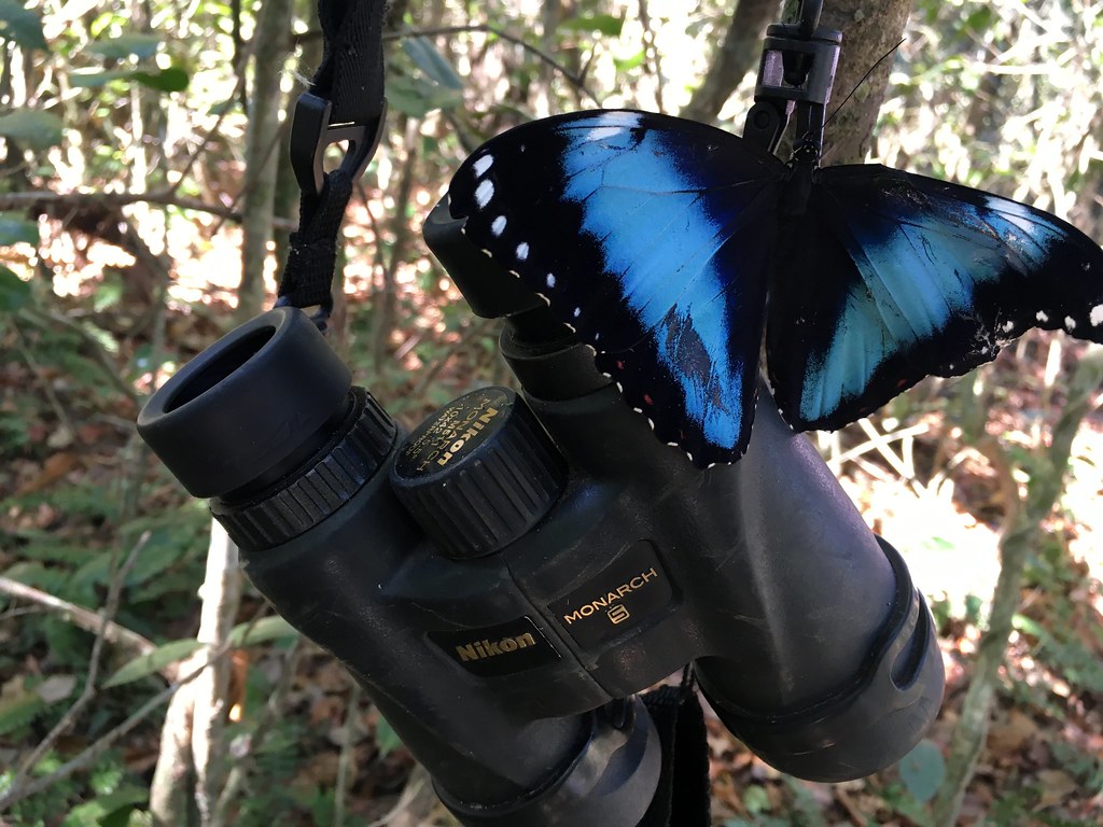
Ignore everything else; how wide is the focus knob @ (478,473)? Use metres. 0.034 m
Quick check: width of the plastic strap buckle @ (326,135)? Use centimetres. 2.1 cm
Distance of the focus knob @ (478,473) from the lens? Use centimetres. 31.1 cm
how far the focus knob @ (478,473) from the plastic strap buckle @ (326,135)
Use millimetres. 82 mm
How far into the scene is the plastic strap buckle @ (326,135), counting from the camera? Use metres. 0.309 m
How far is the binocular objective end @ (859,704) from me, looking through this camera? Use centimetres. 32.9 cm
